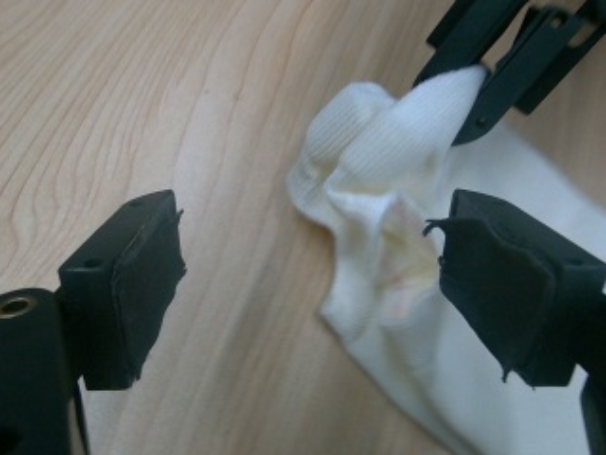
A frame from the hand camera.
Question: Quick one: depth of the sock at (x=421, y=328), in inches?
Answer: The depth is 5.0 inches.

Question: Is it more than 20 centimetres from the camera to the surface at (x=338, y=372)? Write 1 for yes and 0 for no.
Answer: 0

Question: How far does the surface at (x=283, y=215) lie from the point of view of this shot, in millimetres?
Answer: It's about 143 millimetres away.

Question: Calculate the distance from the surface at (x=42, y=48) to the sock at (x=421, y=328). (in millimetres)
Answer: It comes to 190 millimetres.

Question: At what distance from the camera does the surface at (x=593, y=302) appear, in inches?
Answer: It's 2.6 inches away.

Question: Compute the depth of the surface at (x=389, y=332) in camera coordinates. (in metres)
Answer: I'd say 0.128 metres.

